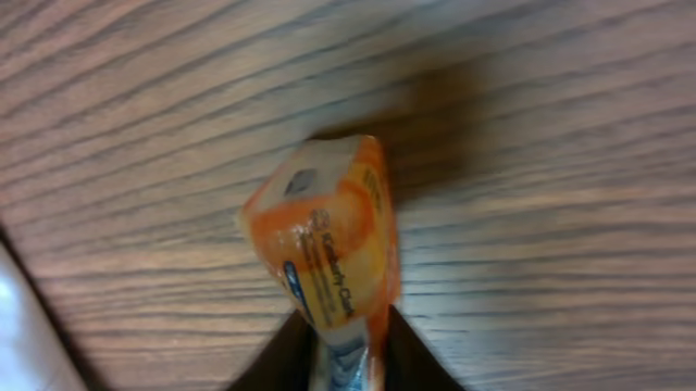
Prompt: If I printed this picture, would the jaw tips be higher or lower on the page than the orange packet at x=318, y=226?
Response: Lower.

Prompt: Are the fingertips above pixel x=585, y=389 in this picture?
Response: Yes.

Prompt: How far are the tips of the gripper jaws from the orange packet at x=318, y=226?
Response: 4.2 centimetres.

